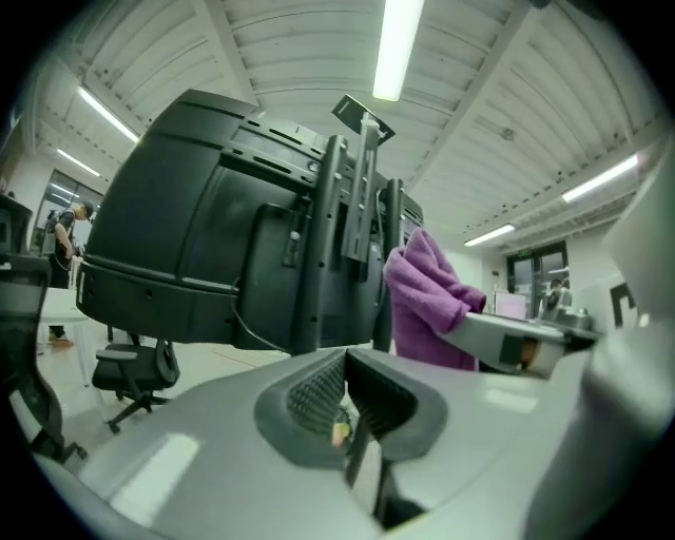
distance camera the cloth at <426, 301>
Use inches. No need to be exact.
about 4 in
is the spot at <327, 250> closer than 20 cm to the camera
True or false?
false
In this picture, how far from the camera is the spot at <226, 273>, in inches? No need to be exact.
about 11 in
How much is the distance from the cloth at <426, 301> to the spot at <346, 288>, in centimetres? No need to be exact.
about 31 cm
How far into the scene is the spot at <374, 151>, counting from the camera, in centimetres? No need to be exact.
about 43 cm
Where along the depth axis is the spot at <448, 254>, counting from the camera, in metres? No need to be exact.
about 3.31 m
